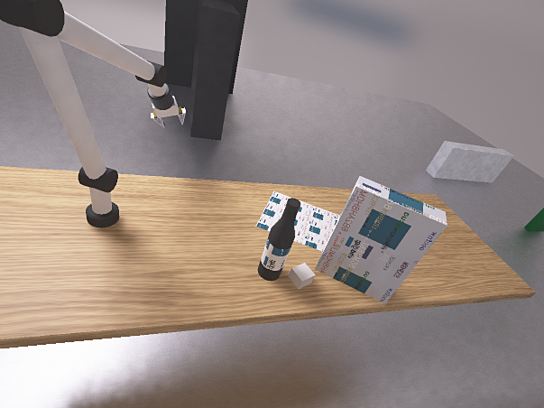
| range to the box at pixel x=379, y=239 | 70.8 centimetres |
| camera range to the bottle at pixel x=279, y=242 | 68.4 centimetres |
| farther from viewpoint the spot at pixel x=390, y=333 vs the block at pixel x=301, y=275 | the spot at pixel x=390, y=333 |
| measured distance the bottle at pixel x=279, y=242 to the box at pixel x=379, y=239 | 23.5 centimetres |
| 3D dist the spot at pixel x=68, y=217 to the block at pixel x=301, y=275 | 60.4 centimetres |
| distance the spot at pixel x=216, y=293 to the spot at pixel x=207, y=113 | 213.1 centimetres |
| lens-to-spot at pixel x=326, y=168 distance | 281.7 centimetres |
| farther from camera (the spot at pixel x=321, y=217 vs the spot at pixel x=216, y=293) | the spot at pixel x=321, y=217 |
